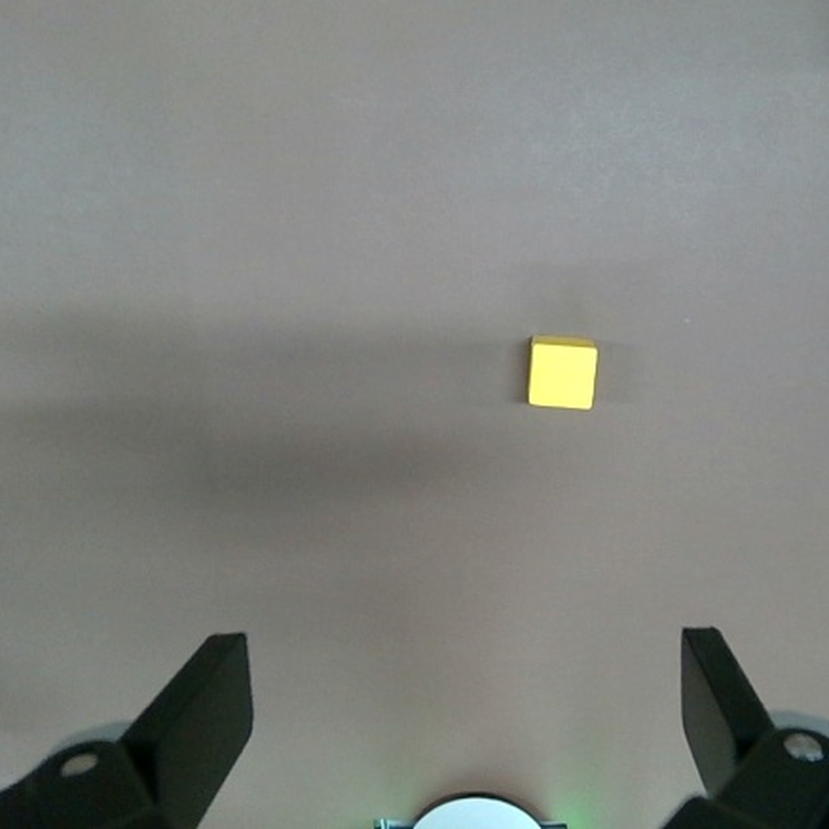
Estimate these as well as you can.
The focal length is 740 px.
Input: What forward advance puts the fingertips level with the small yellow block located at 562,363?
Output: ~41.0 centimetres.
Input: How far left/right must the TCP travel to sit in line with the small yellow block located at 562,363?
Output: Right 5.1 centimetres.
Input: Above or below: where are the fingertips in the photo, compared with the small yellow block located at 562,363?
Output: Below.
